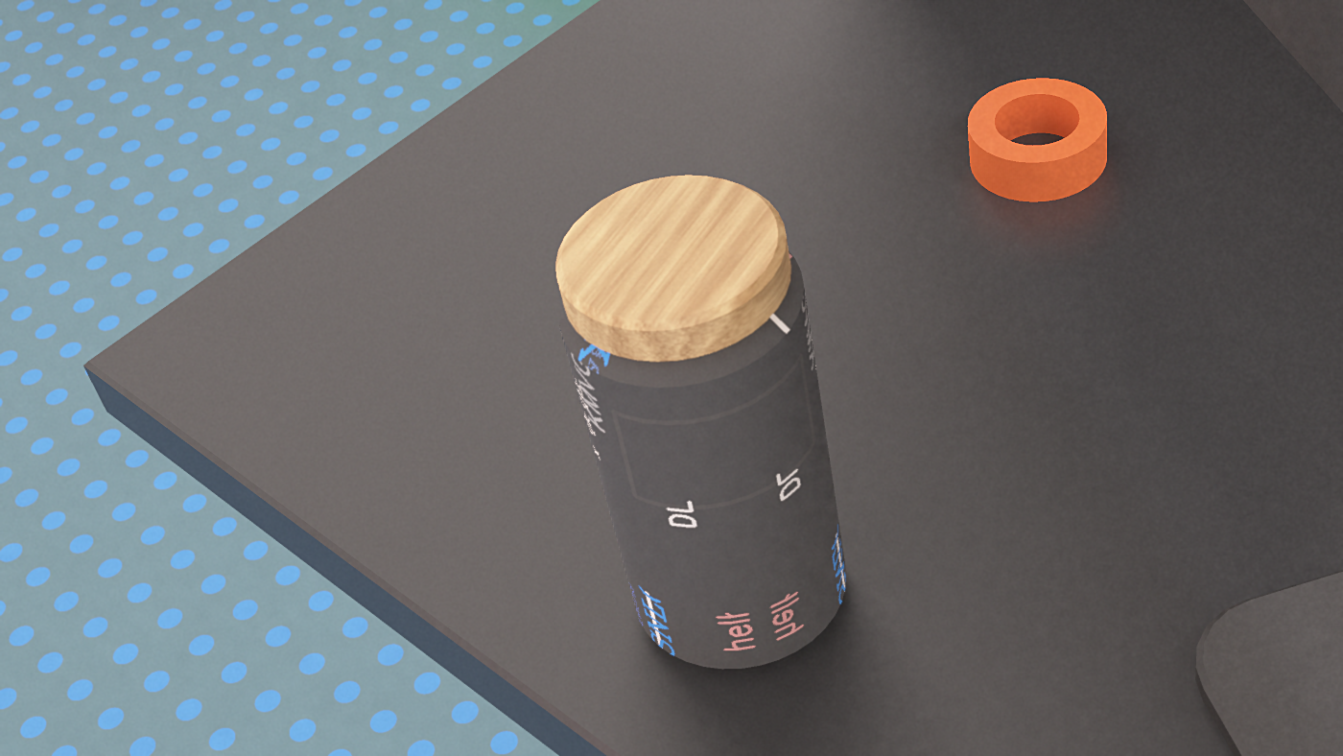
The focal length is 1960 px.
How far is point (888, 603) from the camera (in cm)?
61.8
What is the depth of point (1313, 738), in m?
0.55
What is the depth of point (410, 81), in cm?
252.3
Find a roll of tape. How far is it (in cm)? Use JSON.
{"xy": [1040, 162], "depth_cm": 73.0}
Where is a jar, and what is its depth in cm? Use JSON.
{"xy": [705, 416], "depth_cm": 52.5}
